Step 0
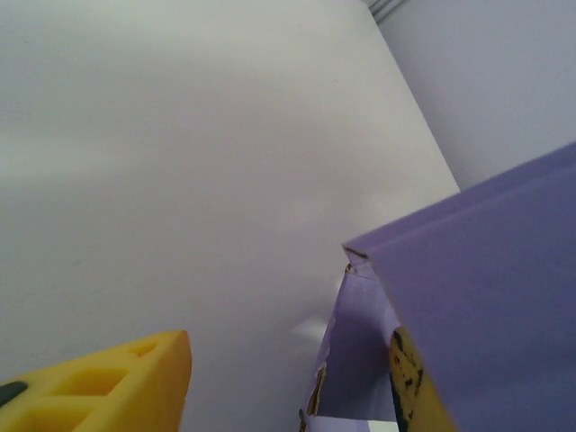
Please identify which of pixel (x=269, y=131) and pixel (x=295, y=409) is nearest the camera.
pixel (x=295, y=409)
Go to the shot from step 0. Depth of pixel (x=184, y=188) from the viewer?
roughly 210 millimeters
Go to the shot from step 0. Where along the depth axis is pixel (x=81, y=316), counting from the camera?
roughly 146 millimeters
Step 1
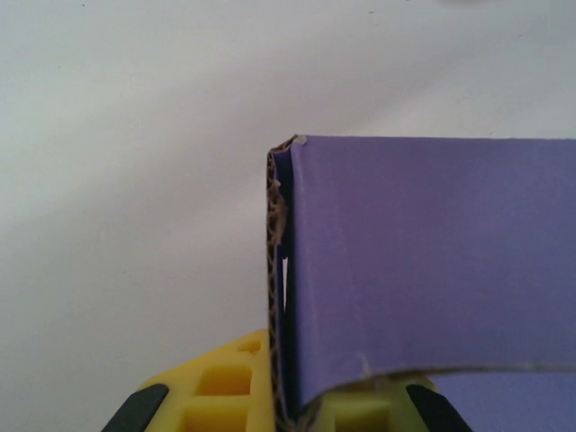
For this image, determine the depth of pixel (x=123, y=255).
roughly 150 millimeters
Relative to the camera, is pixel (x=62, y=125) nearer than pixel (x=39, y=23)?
yes
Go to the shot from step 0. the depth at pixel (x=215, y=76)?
roughly 271 millimeters
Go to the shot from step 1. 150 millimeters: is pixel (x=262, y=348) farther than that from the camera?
no
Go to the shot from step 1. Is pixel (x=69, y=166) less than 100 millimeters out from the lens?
no
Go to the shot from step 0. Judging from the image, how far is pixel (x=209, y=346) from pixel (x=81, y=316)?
roughly 63 millimeters
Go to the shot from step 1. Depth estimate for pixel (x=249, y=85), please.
roughly 228 millimeters
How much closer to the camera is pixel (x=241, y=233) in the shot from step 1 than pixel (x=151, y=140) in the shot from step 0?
45 millimeters
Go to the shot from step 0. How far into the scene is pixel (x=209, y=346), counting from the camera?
roughly 182 millimeters
